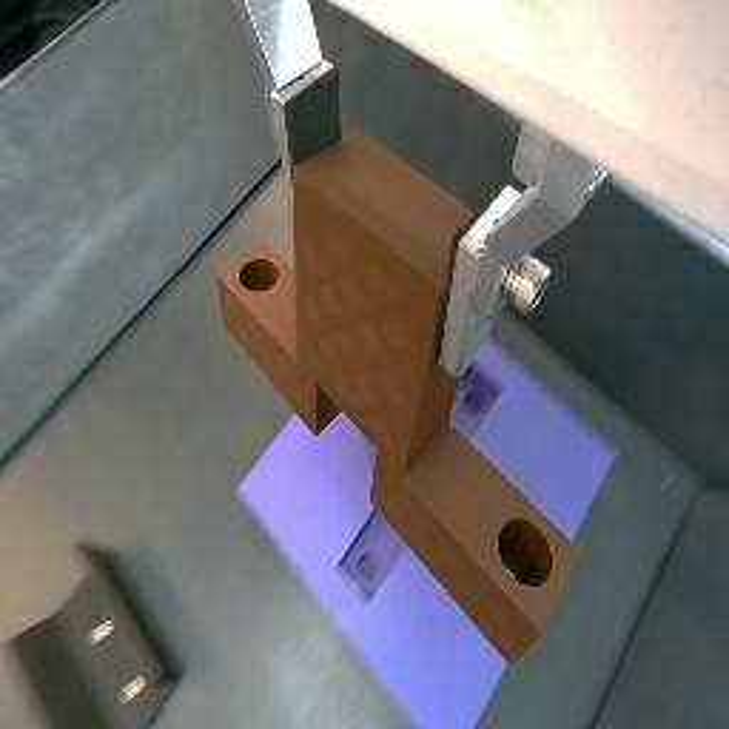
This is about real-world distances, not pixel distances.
How far would I have to move to get from the spot at pixel x=576, y=303 to the spot at pixel x=570, y=103 in a straight line?
=> ~39.5 centimeters
How much distance lies between the spot at pixel x=115, y=323 and the spot at pixel x=684, y=545, point to point?
=> ~59.2 centimeters
Find the depth of the spot at pixel x=684, y=545.
=> ~38.6 centimeters
If you stretched a string from the spot at pixel x=263, y=562 straight to the spot at pixel x=186, y=158, how long would it be?
=> ~35.9 centimeters
Give the depth of the spot at pixel x=576, y=303 relative to the camera.
=> ~42.0 centimeters
The spot at pixel x=570, y=103 — depth?
=> ~6.7 centimeters
the depth at the spot at pixel x=263, y=562?
=> ~41.4 centimeters
